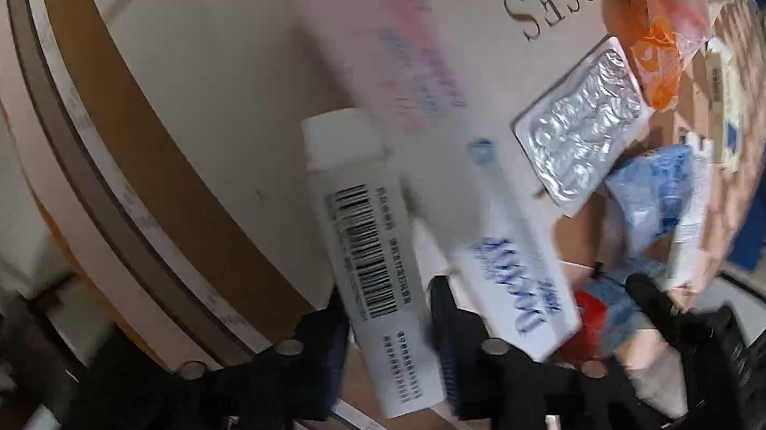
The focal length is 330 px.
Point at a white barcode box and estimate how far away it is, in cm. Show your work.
Position in the image: (372, 259)
Edges: (334, 273), (414, 251)
Apparent span = sqrt((414 - 334)^2 + (273 - 251)^2) = 83 px
True span ≈ 2.3 cm
Depth = focal length * true span / apparent span = 330 * 2.3 / 83 = 9.1 cm
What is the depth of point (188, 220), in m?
0.12
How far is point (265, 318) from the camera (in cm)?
13.8
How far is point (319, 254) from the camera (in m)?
0.14
